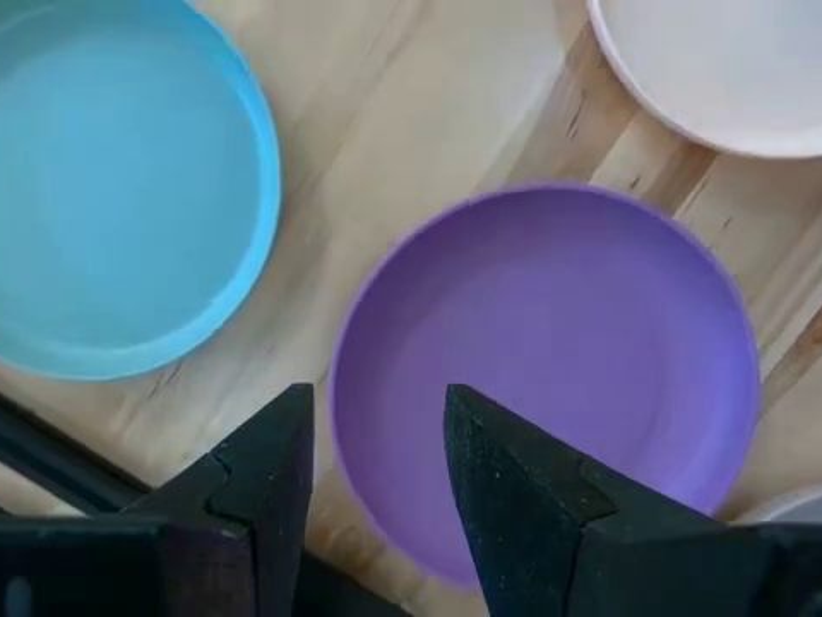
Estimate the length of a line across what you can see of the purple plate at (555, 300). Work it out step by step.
Actual span ~ 19.4 cm
Opposite edges: (336, 435), (743, 308)
Span in the image = sqrt((743 - 336)**2 + (435 - 308)**2) = 426 px
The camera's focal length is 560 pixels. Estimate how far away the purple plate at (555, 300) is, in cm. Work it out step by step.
Distance = focal length * actual span / span in the image = 560 * 19.4 / 426 = 25.5 cm
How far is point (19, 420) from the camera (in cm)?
27.7
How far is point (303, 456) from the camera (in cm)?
8.6
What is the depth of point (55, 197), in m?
0.268
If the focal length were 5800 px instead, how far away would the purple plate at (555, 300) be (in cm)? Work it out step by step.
Distance = focal length * actual span / span in the image = 5800 * 19.4 / 426 = 264.1 cm
